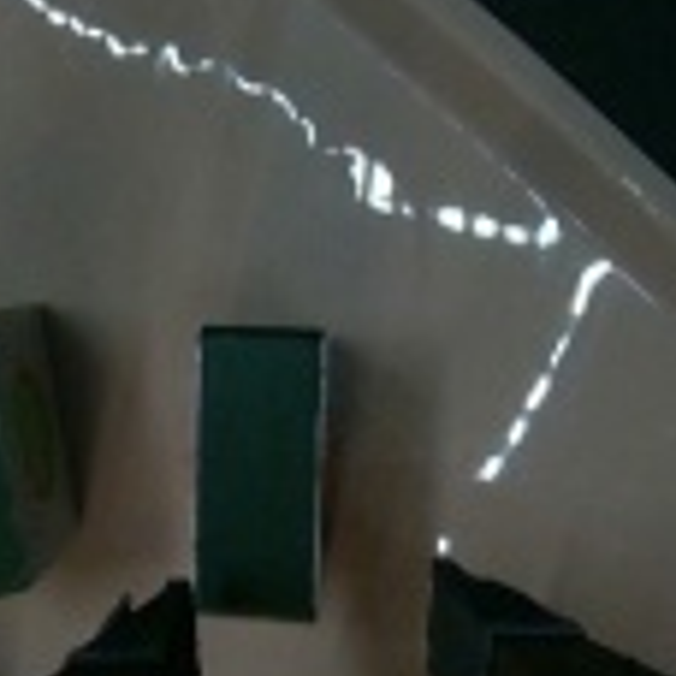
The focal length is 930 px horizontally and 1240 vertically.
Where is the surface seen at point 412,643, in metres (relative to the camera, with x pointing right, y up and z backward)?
(0.017, -0.052, -0.209)

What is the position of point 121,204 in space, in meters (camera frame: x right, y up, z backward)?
(-0.049, 0.022, -0.208)

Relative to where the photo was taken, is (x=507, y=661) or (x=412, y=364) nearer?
(x=507, y=661)

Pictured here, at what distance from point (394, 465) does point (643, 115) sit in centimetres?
7.5

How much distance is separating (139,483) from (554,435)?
0.093m

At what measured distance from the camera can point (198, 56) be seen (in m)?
0.208

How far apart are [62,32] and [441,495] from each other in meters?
0.114

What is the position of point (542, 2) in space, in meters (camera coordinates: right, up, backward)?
(0.042, 0.051, -0.205)

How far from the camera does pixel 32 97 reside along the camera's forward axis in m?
0.209

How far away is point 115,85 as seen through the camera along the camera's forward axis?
0.685 ft

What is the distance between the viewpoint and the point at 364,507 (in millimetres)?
208

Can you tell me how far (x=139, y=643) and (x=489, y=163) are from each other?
12.4 centimetres

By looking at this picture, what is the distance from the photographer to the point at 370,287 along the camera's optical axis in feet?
0.682

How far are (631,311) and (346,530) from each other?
0.071 metres

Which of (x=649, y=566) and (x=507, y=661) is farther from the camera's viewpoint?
(x=649, y=566)

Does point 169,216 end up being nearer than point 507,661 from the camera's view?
No

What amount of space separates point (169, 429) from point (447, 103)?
0.081 meters

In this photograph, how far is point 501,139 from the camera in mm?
205

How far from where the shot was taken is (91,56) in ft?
0.685

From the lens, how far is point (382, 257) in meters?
0.208

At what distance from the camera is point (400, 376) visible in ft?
0.681
